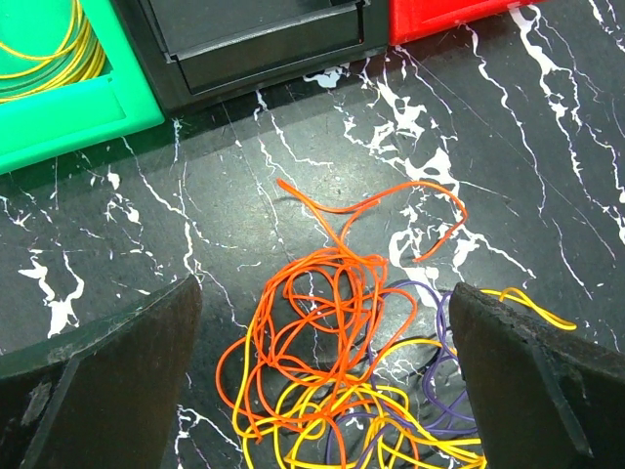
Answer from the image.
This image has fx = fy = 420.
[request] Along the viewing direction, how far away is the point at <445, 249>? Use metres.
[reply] Roughly 0.243 metres.
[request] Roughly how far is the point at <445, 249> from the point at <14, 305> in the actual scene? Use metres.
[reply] I get 0.235 metres.
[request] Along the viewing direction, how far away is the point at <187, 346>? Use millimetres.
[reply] The point at <187, 346> sits about 139 millimetres away.
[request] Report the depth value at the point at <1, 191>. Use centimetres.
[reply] Somewhere near 22.6 centimetres.
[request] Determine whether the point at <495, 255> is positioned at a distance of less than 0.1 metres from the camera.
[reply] no
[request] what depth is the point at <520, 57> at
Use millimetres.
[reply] Looks like 258 millimetres.
